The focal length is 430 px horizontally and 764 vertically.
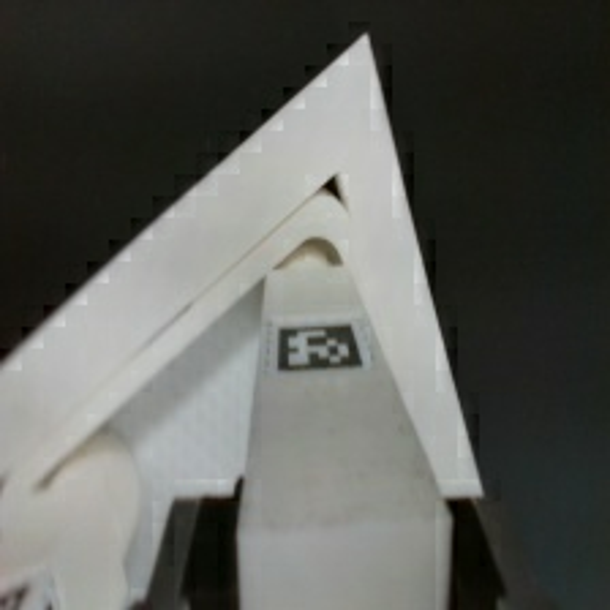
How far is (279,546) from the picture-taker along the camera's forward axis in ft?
0.21

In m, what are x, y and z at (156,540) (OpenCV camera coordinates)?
(-0.069, 0.062, 0.196)

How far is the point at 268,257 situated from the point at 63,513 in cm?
9.2

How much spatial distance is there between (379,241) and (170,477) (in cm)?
11.1

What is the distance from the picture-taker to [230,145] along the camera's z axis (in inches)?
7.09

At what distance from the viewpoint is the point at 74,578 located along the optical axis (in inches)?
5.70

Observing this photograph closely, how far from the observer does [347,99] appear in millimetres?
154

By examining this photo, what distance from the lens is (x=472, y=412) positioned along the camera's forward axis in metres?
0.20

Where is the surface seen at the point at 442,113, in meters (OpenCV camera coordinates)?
(0.056, -0.045, 0.183)

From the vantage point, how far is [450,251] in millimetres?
190

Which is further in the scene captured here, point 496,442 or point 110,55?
point 496,442

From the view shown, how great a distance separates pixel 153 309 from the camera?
0.16 meters

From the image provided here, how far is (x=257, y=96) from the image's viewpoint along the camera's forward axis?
0.585ft

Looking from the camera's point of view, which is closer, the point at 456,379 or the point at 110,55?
the point at 110,55

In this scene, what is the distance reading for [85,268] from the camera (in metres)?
0.18

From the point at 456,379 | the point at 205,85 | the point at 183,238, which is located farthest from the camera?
the point at 456,379

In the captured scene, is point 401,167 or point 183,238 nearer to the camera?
point 183,238

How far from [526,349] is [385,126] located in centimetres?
9.6

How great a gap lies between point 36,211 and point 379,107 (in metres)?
0.14

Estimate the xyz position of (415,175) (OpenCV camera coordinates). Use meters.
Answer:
(0.046, -0.030, 0.185)

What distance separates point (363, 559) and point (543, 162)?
16.4cm

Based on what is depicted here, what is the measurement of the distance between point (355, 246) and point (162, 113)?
8.6 cm

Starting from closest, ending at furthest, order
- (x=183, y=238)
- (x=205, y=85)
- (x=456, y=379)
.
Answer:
(x=183, y=238)
(x=205, y=85)
(x=456, y=379)
